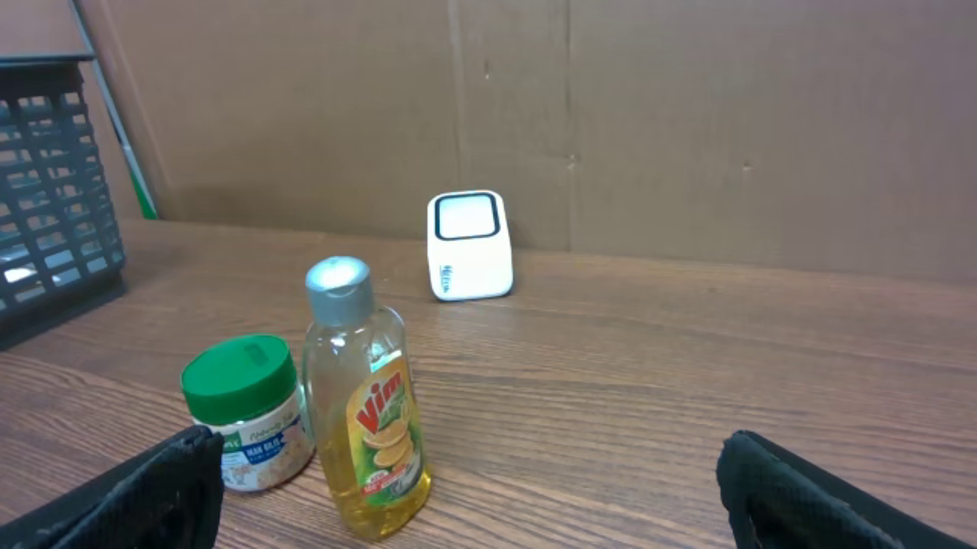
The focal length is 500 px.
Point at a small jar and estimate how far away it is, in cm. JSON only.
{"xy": [238, 380], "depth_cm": 29.9}
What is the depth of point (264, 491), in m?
0.326
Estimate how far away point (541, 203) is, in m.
0.637
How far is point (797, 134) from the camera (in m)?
0.500
